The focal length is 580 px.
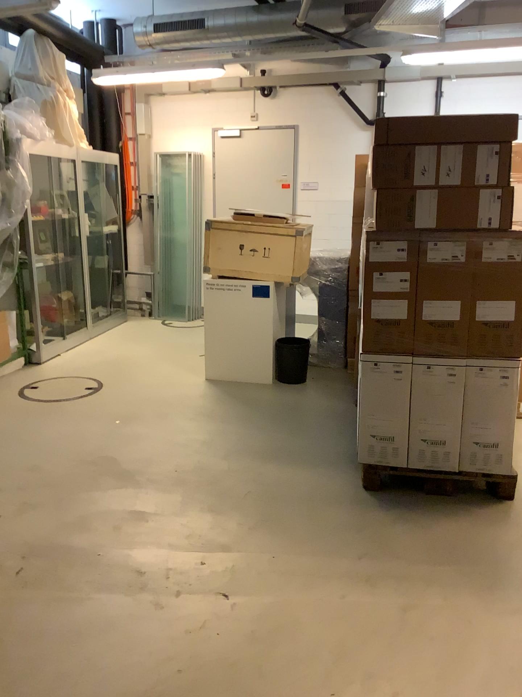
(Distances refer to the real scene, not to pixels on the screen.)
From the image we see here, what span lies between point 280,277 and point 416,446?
2.13 metres

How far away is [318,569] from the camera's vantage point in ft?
8.08

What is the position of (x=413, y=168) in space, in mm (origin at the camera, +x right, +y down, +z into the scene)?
(734, -822, 2770)

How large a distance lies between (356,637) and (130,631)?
2.70 feet

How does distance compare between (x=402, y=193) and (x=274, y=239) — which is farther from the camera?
(x=274, y=239)

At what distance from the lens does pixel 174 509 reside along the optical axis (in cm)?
293

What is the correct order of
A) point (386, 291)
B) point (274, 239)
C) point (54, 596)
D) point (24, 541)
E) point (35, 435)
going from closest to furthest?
point (54, 596) < point (24, 541) < point (386, 291) < point (35, 435) < point (274, 239)

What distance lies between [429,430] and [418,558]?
0.71 meters

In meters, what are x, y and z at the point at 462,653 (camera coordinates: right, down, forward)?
(0.71, 1.09, 2.02)

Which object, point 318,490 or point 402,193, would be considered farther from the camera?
point 318,490

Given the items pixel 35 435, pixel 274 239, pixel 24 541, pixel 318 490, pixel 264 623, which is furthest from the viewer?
pixel 274 239

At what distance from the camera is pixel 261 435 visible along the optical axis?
151 inches

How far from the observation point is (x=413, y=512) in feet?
9.52

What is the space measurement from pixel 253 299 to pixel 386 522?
2438mm

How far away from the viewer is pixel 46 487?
3125mm

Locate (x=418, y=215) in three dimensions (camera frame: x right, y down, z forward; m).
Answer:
(0.77, -0.61, 2.82)

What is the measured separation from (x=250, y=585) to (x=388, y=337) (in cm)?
137

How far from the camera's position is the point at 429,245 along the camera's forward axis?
2.83 metres

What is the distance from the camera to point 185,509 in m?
2.93

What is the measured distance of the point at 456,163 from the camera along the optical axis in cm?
272

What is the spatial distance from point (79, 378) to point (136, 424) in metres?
1.18

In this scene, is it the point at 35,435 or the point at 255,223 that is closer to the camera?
the point at 35,435

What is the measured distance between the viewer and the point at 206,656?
2006mm
